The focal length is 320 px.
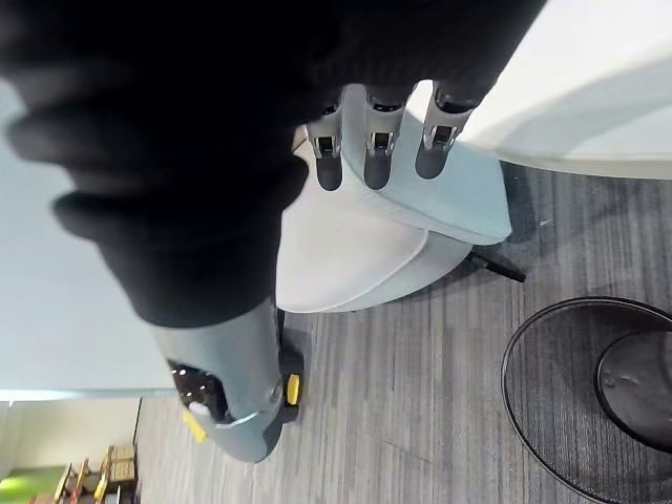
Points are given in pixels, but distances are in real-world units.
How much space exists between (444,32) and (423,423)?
0.950m

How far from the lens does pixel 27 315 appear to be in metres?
1.223

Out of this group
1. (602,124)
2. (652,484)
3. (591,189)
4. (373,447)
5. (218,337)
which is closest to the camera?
(218,337)

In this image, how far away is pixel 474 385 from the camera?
2.478 ft

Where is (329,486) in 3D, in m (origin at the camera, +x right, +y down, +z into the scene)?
(0.007, 0.774, 1.098)

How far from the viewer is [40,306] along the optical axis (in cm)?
124.8

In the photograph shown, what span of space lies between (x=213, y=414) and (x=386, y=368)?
948mm

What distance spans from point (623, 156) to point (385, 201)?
273 millimetres

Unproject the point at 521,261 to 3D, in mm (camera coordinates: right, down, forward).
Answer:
(439, -1, 722)

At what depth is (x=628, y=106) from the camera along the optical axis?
0.436ft

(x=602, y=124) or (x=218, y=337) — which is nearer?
(x=218, y=337)

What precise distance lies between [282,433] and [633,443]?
127.5 centimetres

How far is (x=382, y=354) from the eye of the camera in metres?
1.023

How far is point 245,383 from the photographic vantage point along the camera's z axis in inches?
4.41

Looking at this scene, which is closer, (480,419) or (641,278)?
(641,278)

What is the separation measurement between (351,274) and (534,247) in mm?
436

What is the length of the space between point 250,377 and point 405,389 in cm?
90.2

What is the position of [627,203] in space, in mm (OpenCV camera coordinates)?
(558, -109, 589)

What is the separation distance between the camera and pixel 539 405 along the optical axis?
62.7cm

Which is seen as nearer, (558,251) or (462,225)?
(462,225)

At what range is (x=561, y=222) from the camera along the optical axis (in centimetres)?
67.3

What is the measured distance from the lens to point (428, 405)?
84.2cm

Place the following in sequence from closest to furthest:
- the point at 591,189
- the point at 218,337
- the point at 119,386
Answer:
the point at 218,337 → the point at 591,189 → the point at 119,386
